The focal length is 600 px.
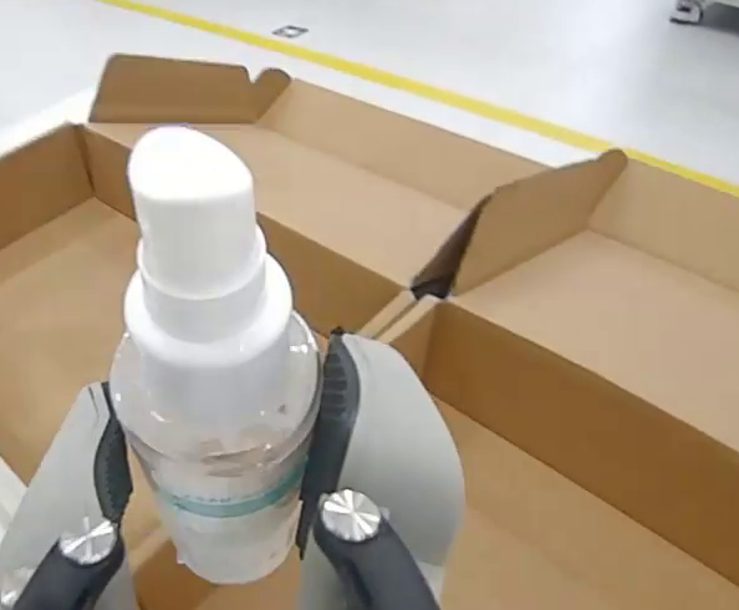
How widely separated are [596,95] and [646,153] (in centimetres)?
34.1

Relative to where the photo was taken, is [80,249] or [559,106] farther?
[559,106]

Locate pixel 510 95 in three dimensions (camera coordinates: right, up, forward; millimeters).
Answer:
(412, 633, 2012)

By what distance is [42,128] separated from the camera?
0.57 meters

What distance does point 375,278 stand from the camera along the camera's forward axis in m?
0.34

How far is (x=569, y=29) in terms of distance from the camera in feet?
7.98

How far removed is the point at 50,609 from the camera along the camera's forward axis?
2.62 inches

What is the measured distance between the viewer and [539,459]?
1.077 feet

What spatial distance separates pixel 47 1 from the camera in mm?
2699

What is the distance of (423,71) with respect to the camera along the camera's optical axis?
2127 millimetres

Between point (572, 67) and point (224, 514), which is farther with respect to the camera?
point (572, 67)

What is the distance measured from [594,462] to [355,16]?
250.3 cm

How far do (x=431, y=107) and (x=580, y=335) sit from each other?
1721mm

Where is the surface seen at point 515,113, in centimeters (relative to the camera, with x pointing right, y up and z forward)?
(40.8, 54.9, 191.7)

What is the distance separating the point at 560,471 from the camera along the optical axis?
32.3 cm

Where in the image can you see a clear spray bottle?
(210, 352)

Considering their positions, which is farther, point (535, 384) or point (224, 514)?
point (535, 384)

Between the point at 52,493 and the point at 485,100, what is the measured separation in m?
2.04
